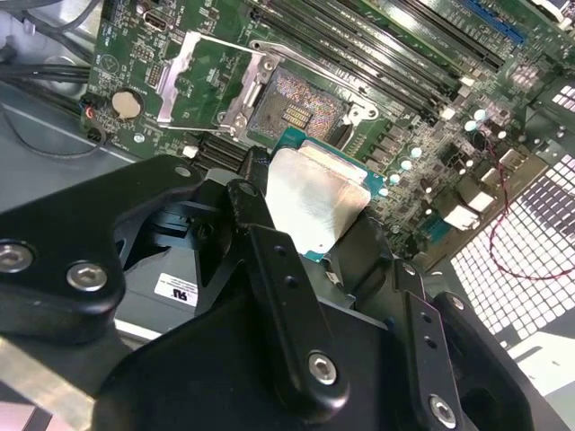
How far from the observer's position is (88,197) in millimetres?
76

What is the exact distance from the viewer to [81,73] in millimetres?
259

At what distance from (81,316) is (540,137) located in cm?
30.2

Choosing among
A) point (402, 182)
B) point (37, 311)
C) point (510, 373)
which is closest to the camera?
point (37, 311)

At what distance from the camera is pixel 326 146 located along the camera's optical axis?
0.14 meters

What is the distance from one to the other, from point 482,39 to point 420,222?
0.491 ft

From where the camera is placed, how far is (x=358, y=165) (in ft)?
0.45

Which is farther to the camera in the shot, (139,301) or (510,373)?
(139,301)

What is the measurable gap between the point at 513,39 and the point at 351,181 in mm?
179

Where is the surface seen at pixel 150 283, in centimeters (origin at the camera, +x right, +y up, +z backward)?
(-7.9, -4.1, -20.9)

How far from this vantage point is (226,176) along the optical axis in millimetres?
122

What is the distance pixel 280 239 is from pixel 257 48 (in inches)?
7.38

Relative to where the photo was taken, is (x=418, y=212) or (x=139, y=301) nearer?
(x=139, y=301)

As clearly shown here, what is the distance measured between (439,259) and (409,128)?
11.5cm

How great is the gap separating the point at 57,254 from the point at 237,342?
0.04 meters

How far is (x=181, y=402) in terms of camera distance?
5.4 centimetres

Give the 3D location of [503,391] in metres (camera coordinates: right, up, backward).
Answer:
(0.054, -0.044, -0.087)

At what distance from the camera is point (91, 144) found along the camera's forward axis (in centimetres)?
27.1

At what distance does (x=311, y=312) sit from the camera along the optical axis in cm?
7.3

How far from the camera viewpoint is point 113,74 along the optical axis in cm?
24.9

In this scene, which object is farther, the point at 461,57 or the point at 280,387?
the point at 461,57

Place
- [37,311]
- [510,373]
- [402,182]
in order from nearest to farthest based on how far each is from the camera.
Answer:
[37,311], [510,373], [402,182]

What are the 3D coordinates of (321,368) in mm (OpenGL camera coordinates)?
(6, -28, -64)
